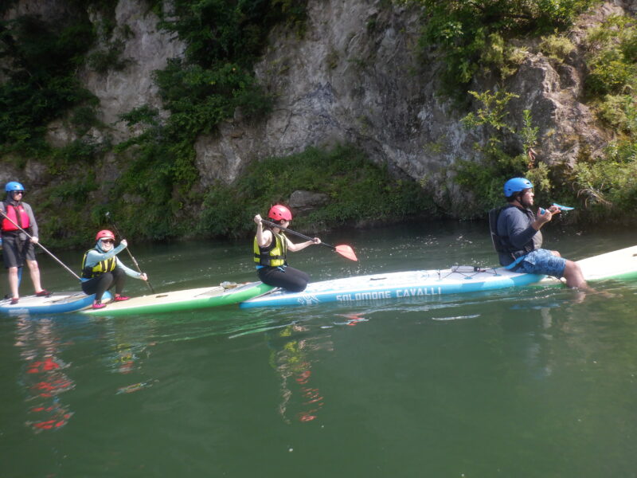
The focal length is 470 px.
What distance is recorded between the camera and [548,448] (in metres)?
2.47

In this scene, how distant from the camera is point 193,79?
16.1 meters

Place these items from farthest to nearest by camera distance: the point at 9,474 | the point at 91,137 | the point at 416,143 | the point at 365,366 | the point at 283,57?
the point at 91,137 > the point at 283,57 > the point at 416,143 > the point at 365,366 > the point at 9,474

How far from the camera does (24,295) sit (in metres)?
8.27

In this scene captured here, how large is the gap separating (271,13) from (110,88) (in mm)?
9360

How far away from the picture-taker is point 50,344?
530cm

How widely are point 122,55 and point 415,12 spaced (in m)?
14.9

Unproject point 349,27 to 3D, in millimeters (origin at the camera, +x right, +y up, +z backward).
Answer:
(985, 6794, -15211)

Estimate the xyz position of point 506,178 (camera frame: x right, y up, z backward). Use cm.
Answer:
(392, 126, -989)

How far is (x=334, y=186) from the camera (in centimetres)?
1511

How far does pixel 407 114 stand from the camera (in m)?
13.7

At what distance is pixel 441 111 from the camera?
12562 millimetres

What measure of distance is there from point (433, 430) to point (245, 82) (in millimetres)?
15660

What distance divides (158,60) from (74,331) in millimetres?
17853

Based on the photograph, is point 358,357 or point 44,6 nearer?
point 358,357

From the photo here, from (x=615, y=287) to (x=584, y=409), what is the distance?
313 centimetres

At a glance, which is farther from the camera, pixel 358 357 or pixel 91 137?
pixel 91 137

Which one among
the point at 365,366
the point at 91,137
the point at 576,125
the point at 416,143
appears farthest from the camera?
the point at 91,137

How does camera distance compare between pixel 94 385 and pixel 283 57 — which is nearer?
pixel 94 385

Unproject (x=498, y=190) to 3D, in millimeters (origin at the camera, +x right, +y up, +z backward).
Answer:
(3743, 1004, -9867)

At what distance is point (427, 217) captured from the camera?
47.1 ft

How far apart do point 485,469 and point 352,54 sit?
14.5 meters

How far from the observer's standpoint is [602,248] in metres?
7.73
